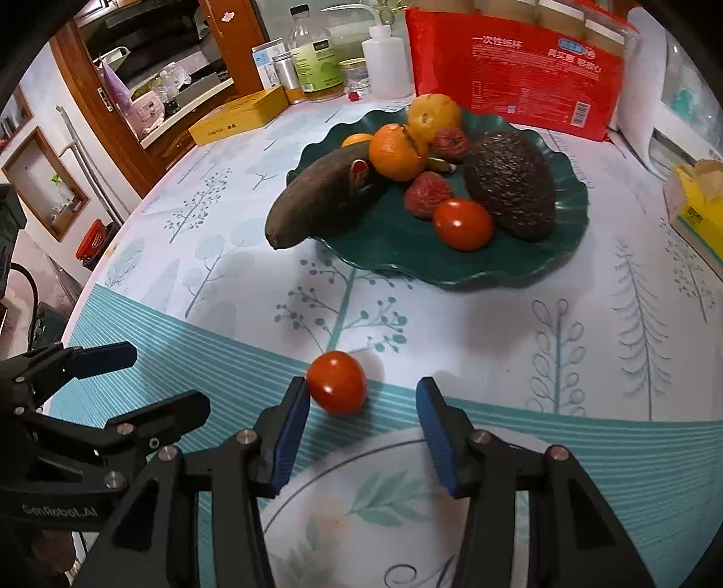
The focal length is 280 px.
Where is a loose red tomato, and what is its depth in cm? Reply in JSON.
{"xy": [336, 382], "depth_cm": 11.7}
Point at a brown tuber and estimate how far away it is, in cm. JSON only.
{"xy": [323, 199], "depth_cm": 15.0}
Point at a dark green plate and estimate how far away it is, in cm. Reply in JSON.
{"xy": [519, 267], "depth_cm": 13.1}
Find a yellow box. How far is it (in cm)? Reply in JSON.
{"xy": [239, 116], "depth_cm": 34.0}
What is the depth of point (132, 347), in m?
0.144
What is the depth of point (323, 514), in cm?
10.7
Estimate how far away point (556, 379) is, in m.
0.117
